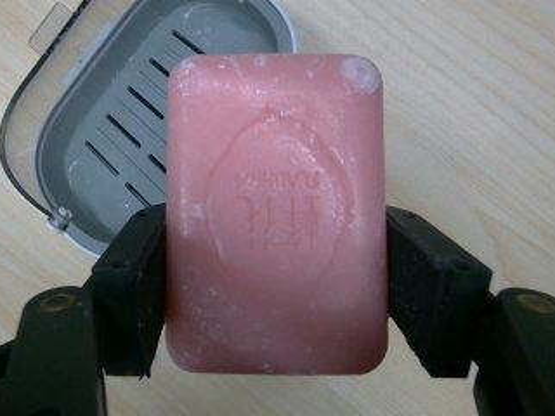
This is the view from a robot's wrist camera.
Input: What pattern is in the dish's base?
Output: The base of the dish has rows of narrow, dark slots.
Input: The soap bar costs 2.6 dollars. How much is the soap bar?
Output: The soap bar costs 2.6 dollars.
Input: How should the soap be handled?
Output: Grip it firmly but gently, since it can get slippery when wet.
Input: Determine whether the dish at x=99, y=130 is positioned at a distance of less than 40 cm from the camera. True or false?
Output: True.
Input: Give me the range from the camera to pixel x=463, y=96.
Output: Around 19.8 cm.
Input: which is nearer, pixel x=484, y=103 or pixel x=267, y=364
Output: Pixel x=267, y=364.
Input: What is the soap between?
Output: The soap is between the two black gripper jaws.
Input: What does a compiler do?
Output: Translates source code into machine code
